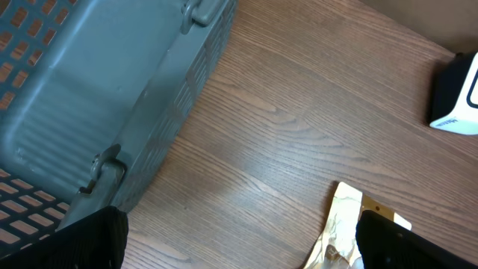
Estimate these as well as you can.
**Question:** Find the gripper displacement, left-right and up-down in the camera view, that aligns it with the grey basket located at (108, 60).
**Answer:** left by 8.5 inches, up by 0.3 inches

**Question:** How far must I push the gripper forward so the fingertips line up with the grey basket?
**Answer:** about 13.3 inches

